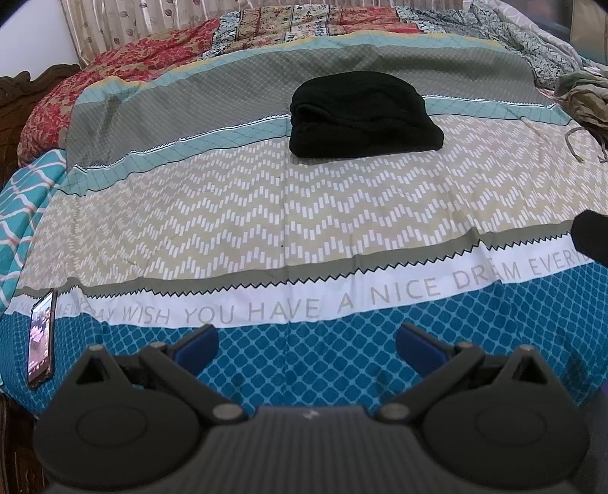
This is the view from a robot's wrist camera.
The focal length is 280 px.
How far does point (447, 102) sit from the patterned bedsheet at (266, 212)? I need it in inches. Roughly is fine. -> about 16 in
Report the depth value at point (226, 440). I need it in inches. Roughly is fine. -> about 2 in
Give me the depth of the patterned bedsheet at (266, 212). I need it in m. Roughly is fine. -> about 0.32 m
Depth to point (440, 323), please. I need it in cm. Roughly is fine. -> about 20 cm
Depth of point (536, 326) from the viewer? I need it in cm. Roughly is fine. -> about 18 cm
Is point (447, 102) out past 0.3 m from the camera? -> yes
